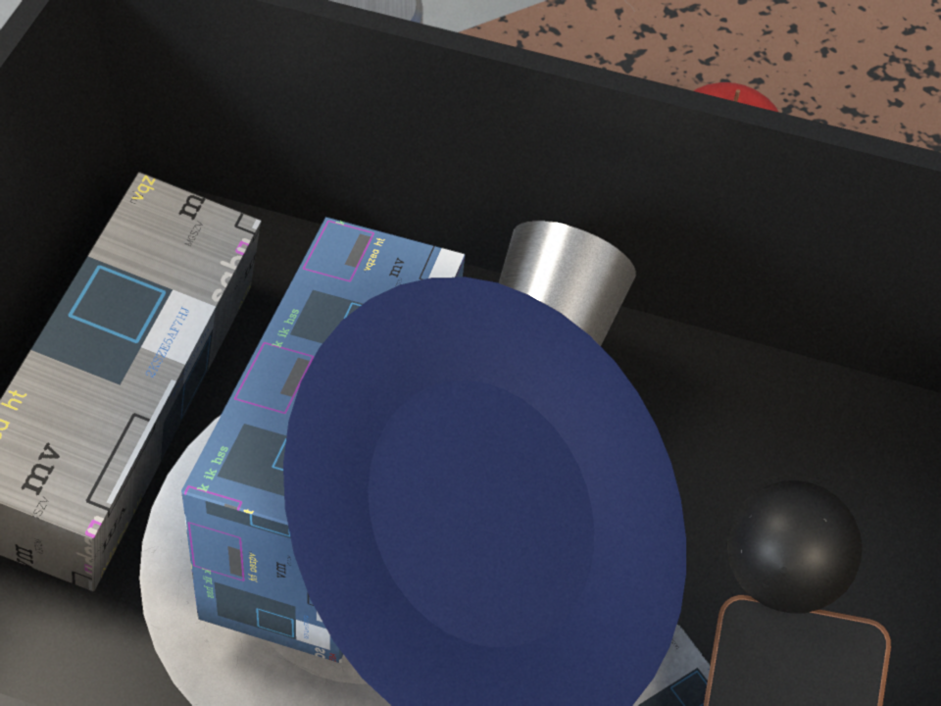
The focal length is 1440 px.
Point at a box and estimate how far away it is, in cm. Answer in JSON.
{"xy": [117, 376], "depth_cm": 72.2}
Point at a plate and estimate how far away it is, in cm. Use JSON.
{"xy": [482, 503], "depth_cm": 58.6}
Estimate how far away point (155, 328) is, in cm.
74.0
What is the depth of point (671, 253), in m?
0.797
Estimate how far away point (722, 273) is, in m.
0.797
